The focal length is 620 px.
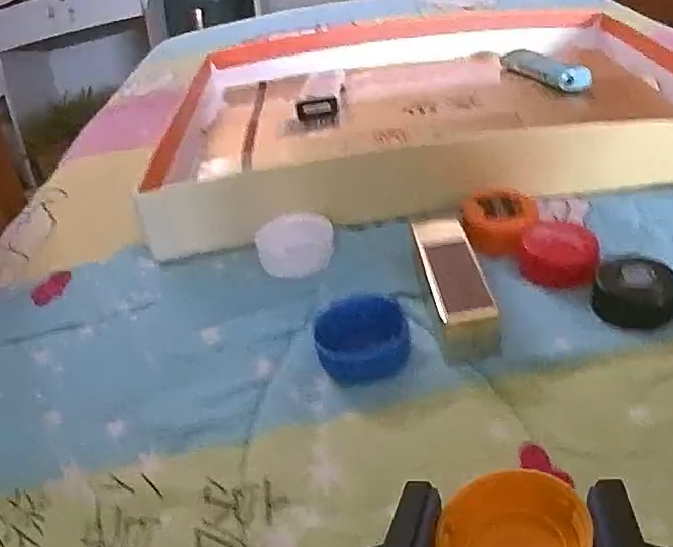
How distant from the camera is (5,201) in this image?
334mm

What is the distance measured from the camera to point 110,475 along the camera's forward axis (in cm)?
17.0

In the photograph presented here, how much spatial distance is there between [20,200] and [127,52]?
1802 millimetres

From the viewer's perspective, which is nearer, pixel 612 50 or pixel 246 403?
pixel 246 403

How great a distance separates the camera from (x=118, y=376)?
0.675 ft

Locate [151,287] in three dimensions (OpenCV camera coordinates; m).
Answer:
(-0.076, 0.004, 0.247)

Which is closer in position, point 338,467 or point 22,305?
point 338,467

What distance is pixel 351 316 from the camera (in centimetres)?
20.0

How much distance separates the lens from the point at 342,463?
163 mm

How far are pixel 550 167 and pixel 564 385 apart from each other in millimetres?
113

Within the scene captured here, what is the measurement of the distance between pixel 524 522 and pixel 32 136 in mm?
2113

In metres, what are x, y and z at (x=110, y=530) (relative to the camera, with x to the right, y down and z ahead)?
(-0.067, 0.067, 0.154)

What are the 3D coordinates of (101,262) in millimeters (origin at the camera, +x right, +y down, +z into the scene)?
(-109, -7, 271)

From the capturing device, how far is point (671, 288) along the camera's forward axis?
18.1 cm

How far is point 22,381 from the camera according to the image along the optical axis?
0.213 metres

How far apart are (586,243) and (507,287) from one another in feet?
0.109

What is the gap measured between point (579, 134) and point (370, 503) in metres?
0.174

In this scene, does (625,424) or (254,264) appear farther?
(254,264)

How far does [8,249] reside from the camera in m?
0.300

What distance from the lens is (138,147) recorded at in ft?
1.251

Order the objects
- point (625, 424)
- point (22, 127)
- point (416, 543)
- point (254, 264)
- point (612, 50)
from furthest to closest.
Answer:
point (22, 127) > point (612, 50) > point (254, 264) > point (625, 424) > point (416, 543)

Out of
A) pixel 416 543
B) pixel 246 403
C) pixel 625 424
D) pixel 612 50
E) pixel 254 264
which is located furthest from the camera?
pixel 612 50

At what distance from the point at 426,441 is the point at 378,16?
0.546 meters
